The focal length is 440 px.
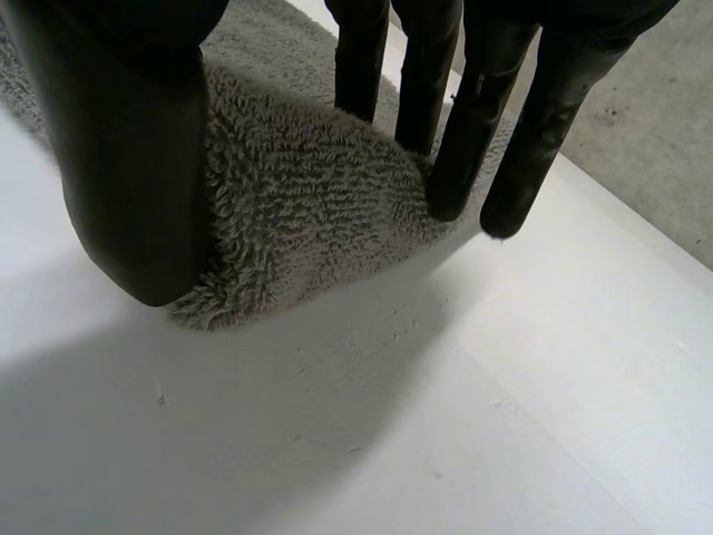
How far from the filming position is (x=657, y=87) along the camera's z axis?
1.773 ft

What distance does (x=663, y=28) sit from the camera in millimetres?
524

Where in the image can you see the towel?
(302, 190)

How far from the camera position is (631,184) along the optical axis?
0.582 meters

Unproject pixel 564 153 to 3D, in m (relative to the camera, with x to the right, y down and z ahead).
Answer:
(0.301, -0.157, 0.621)

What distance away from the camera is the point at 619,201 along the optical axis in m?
0.569

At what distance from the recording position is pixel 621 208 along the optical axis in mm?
551

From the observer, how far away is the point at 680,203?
55.7 centimetres

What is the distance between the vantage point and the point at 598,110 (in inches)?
22.93

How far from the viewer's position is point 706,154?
20.85 inches
